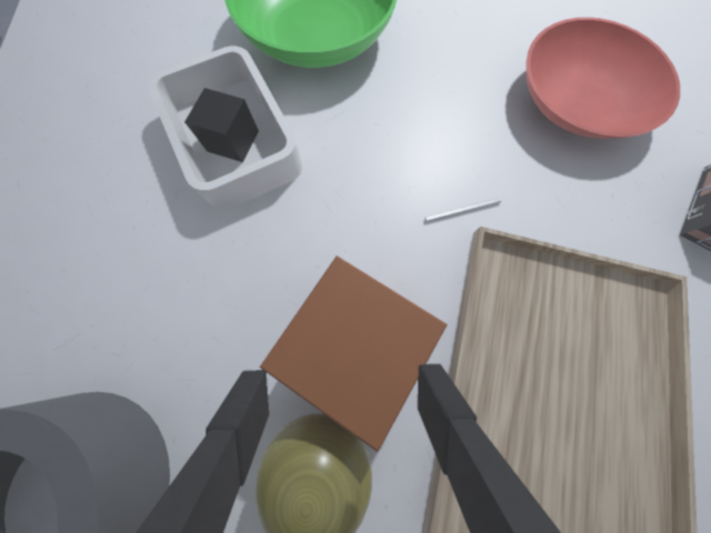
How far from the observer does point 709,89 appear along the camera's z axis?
0.240m

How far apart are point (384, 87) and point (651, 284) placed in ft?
0.812

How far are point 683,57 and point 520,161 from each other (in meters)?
0.195

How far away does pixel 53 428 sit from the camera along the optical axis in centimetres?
12.7

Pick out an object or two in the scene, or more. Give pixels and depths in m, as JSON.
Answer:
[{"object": "ball", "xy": [313, 479], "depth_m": 0.117}, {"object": "cube", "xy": [354, 351], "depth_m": 0.124}, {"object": "bowl", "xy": [601, 78], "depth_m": 0.237}, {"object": "tray", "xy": [577, 385], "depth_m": 0.175}]

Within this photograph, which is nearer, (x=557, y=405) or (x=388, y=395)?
(x=388, y=395)

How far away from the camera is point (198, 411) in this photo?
0.173 m

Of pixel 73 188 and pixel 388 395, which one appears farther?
pixel 73 188

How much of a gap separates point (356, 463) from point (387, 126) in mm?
229

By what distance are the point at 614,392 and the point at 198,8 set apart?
45.2 cm

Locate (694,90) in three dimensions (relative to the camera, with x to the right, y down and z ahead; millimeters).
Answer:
(291, -151, 240)

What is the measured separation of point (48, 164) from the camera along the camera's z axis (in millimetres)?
217

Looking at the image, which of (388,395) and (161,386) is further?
(161,386)

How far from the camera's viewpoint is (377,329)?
12.6 centimetres

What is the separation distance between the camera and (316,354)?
0.123m

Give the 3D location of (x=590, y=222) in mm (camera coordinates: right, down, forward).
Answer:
(174, -33, 207)

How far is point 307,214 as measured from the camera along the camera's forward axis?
0.680 ft

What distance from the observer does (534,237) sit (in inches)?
8.03
